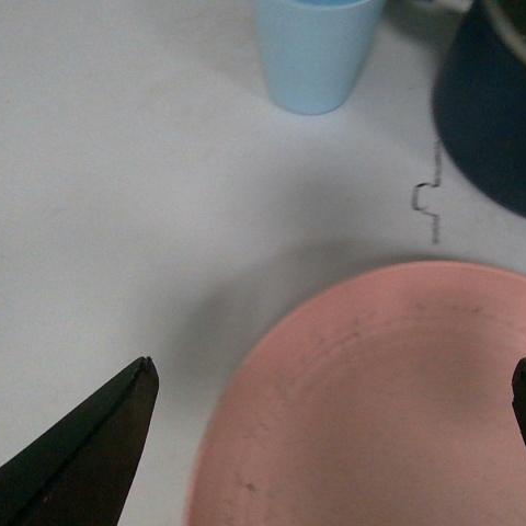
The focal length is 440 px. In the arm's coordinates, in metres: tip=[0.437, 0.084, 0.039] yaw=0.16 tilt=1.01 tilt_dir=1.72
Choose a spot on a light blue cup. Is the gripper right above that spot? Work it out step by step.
Light blue cup: at (313, 41)
Going straight down, the gripper lands at: (292, 428)
Error right in the picture ≈ 0.005 m
Error up in the picture ≈ 0.175 m
Picture right, in the arm's axes = (cos(yaw), sin(yaw)) = (cos(0.16), sin(0.16)) = (0.987, 0.159)
Picture up, in the arm's axes = (-sin(yaw), cos(yaw)) = (-0.159, 0.987)
Move = error right × picture right + error up × picture up = 0.005 × (0.987, 0.159) + 0.175 × (-0.159, 0.987) = (-0.023, 0.174) m
New position = tip + move = (0.437, 0.084) + (-0.023, 0.174) = (0.414, 0.258) m
Length of the move = √((-0.023)² + 0.174²) = 0.176 m
Lined up (within 0.02 m)? 0.176 ≥ 0.02, so no
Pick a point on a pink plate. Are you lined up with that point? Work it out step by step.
Pink plate: at (367, 413)
Going straight down, the gripper lands at: (292, 428)
Error right in the picture ≈ 0.036 m
Error up in the picture ≈ 0.008 m
Picture right, in the arm's axes = (cos(yaw), sin(yaw)) = (cos(0.16), sin(0.16)) = (0.987, 0.159)
Picture up, in the arm's axes = (-sin(yaw), cos(yaw)) = (-0.159, 0.987)
Move = error right × picture right + error up × picture up = 0.036 × (0.987, 0.159) + 0.008 × (-0.159, 0.987) = (0.034, 0.014) m
New position = tip + move = (0.437, 0.084) + (0.034, 0.014) = (0.471, 0.098) m
Length of the move = √(0.034² + 0.014²) = 0.037 m
Lined up (within 0.02 m)? 0.037 ≥ 0.02, so no
